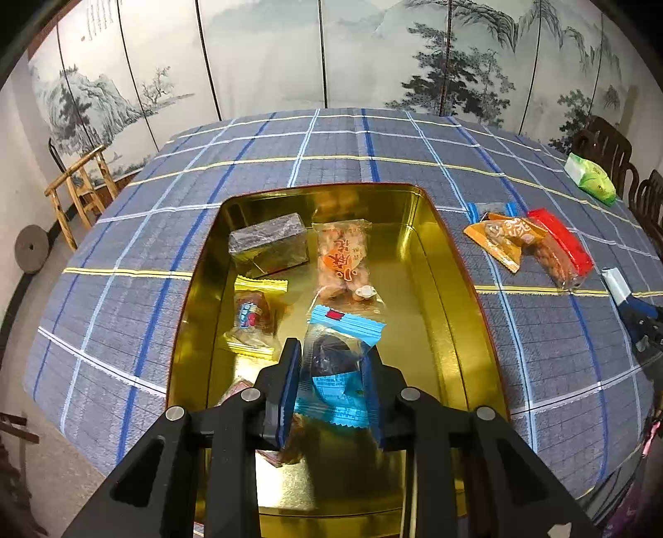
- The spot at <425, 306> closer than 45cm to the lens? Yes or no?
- Yes
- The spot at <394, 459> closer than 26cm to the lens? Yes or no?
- Yes
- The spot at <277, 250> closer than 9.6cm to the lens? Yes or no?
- No
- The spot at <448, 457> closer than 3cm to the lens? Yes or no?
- No
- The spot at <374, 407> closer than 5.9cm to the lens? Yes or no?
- No
